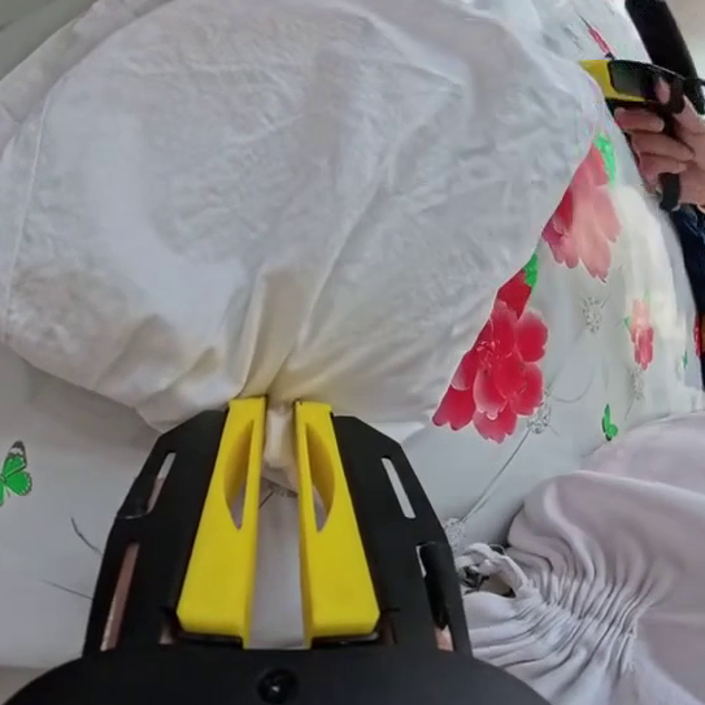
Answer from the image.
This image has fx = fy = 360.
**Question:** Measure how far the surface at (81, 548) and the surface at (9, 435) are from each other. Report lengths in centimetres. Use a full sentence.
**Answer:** The surface at (81, 548) and the surface at (9, 435) are 9.3 centimeters apart.

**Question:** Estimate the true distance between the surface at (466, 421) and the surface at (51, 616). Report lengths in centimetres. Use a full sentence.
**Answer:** Going straight from the surface at (466, 421) to the surface at (51, 616) covers 37.9 centimeters.

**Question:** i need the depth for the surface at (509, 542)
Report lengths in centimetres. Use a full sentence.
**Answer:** As far as I can tell, the surface at (509, 542) is 30.5 centimeters from the camera.

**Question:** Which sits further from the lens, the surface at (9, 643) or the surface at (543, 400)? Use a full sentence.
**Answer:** Looking at the surface at (543, 400) and the surface at (9, 643), the one further back is the surface at (543, 400).

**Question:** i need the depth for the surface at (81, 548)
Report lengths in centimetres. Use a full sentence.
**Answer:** The distance between the lens and the surface at (81, 548) is 17.6 centimeters.

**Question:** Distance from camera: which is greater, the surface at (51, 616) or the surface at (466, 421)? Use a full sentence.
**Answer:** Of the surface at (51, 616) and the surface at (466, 421), the camera is farther from the surface at (466, 421).

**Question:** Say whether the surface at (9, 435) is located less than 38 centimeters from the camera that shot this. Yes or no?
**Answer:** Yes

